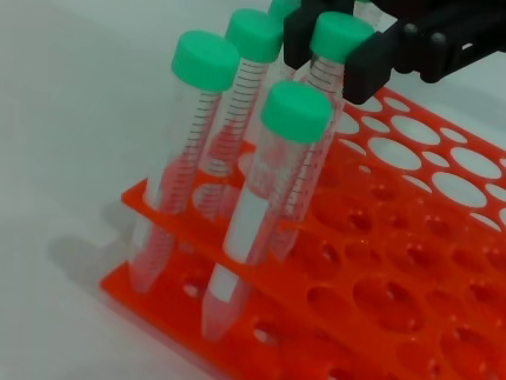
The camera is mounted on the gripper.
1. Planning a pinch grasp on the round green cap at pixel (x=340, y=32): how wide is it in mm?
16 mm.
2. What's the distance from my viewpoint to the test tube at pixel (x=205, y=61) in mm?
219 mm.
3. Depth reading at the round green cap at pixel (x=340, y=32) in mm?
241 mm.
